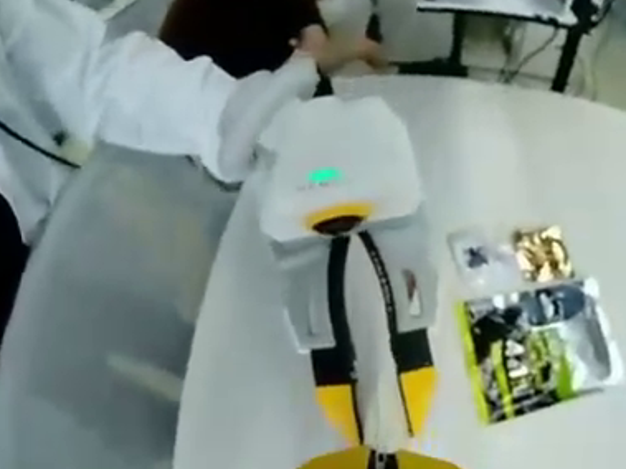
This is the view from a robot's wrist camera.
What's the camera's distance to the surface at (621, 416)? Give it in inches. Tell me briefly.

Looks like 8 inches.

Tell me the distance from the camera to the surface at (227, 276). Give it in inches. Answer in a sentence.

I'd say 15 inches.

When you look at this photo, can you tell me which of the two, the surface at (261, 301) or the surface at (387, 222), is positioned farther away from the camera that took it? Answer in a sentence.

The surface at (261, 301) is more distant.

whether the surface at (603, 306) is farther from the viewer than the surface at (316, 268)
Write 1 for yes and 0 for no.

1

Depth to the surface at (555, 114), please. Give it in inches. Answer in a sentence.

The surface at (555, 114) sits about 17 inches away.

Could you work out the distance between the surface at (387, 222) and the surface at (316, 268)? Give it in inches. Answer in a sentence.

I get 2 inches.

